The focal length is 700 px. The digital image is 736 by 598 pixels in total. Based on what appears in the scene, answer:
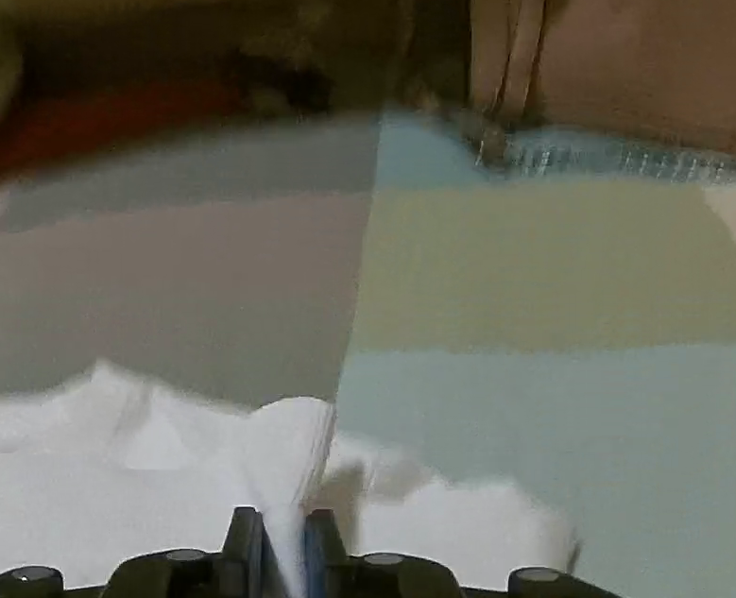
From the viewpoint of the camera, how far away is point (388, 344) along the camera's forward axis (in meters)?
0.237

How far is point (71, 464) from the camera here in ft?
0.593

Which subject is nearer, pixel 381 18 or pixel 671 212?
pixel 671 212

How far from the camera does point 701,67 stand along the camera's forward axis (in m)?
0.344

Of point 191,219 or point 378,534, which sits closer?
point 378,534

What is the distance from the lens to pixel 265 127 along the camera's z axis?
39.5 centimetres

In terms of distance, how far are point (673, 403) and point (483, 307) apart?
0.076 meters

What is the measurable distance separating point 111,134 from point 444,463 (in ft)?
1.076

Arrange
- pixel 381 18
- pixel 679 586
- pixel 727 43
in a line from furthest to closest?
pixel 381 18 > pixel 727 43 > pixel 679 586

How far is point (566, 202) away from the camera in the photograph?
30.3 cm

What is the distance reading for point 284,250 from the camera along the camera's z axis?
0.289m

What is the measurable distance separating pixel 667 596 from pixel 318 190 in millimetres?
236

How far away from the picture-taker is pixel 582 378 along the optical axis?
8.54 inches

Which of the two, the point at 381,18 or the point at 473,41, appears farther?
the point at 381,18

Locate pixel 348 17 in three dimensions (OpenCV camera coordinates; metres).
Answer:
(-0.009, -0.189, 0.448)

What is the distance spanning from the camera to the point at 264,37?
1.403 feet

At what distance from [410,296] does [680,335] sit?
99 millimetres

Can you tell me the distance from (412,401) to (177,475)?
0.076 meters

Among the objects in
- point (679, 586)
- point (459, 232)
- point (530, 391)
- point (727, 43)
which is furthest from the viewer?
point (727, 43)

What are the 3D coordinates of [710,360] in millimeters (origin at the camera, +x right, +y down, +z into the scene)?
(115, 18, 216)

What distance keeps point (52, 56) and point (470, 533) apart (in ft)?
1.683

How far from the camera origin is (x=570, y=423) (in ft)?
0.664

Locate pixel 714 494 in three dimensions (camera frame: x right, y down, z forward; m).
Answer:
(0.098, 0.052, 0.175)
